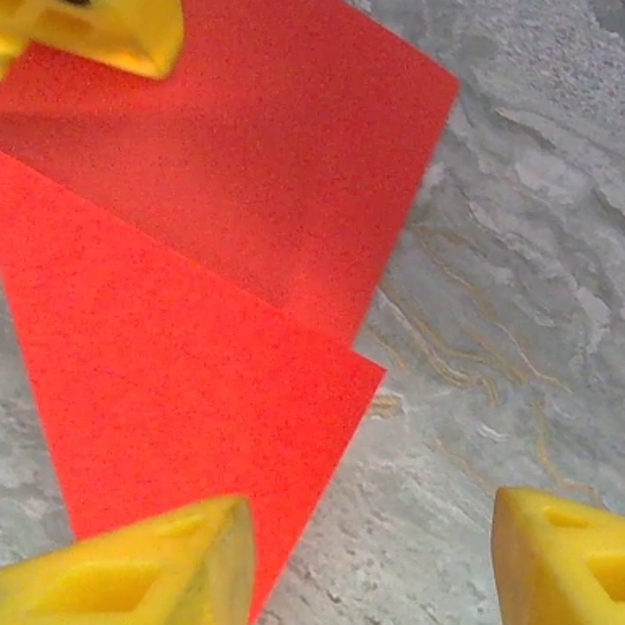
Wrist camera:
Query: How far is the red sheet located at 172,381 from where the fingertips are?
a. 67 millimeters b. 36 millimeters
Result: a
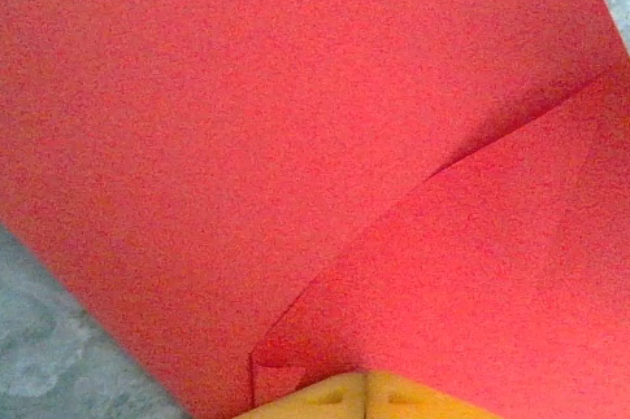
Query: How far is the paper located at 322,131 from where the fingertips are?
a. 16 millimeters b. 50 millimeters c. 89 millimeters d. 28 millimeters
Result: b
